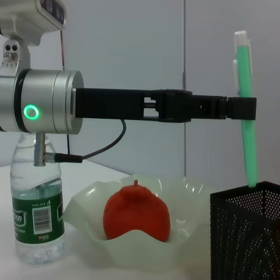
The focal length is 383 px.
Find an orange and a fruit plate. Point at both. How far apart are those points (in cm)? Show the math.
Orange: pixel (136, 212), depth ~ 47.4 cm
Fruit plate: pixel (88, 212), depth ~ 51.9 cm
Offset in the image plane ~ 6.3 cm
Depth offset = 51.9 - 47.4 = 4.5 cm
Distance = sqrt(offset in the image plane**2 + depth offset**2) = sqrt(6.3**2 + 4.5**2) = 7.7 cm
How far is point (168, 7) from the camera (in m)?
0.655
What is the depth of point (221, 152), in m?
0.608
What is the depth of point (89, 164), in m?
0.898
